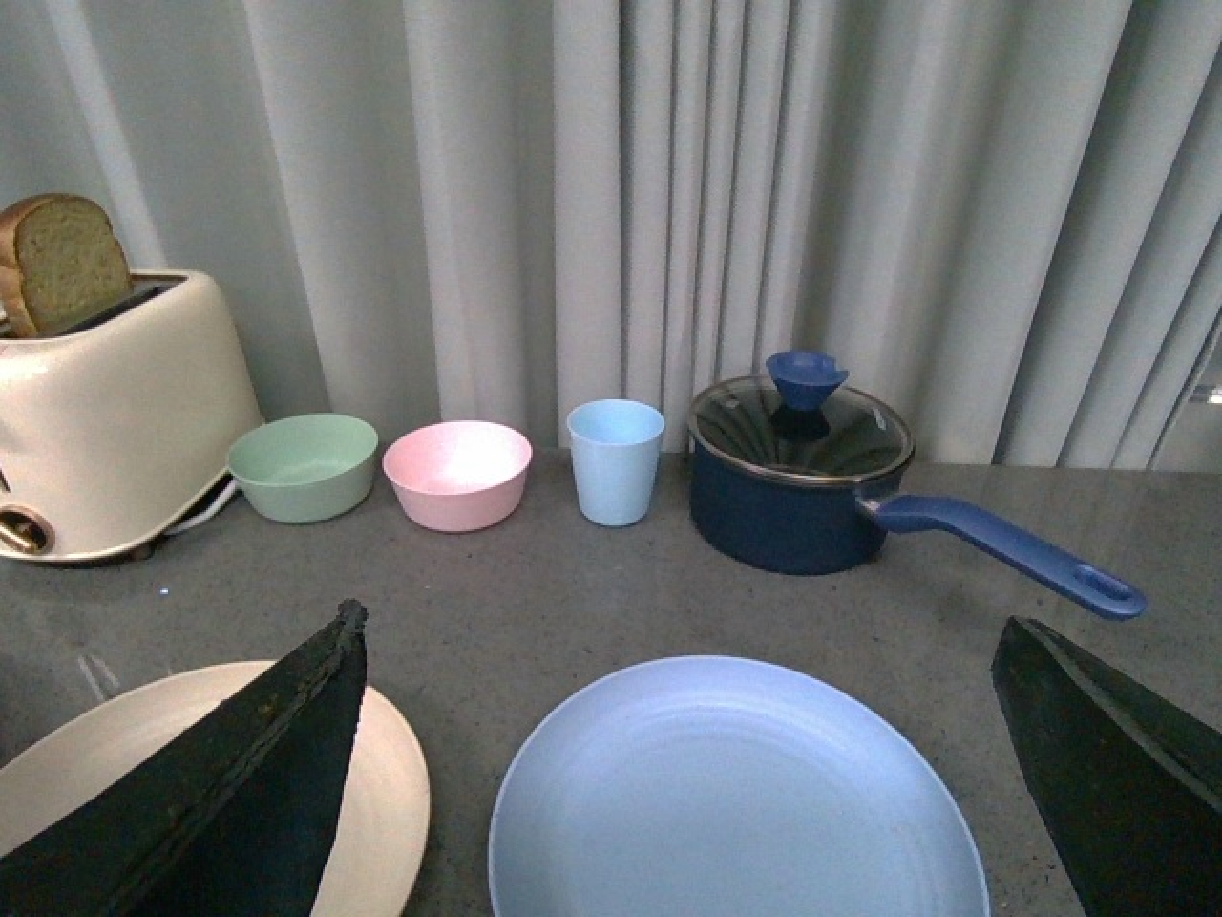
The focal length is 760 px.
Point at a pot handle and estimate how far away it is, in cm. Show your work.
Pixel: (1096, 591)
Endpoints: (884, 499), (1145, 603)
Apparent size = √((1145 - 884)² + (603 - 499)²) = 281 px
Real size ≈ 15.9 cm
Distance = focal length · real size / apparent size = 760 · 15.9 / 281 = 43.0 cm
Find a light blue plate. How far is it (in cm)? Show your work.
Pixel: (694, 784)
Endpoints: (501, 787), (944, 787)
Apparent size = 944 - 501 = 443 px
Real size ≈ 21.8 cm
Distance = focal length · real size / apparent size = 760 · 21.8 / 443 = 37.4 cm
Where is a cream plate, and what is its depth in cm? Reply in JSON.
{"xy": [62, 772], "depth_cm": 37.4}
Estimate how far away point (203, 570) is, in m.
0.55
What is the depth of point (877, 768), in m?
0.40
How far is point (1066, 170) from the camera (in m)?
0.55
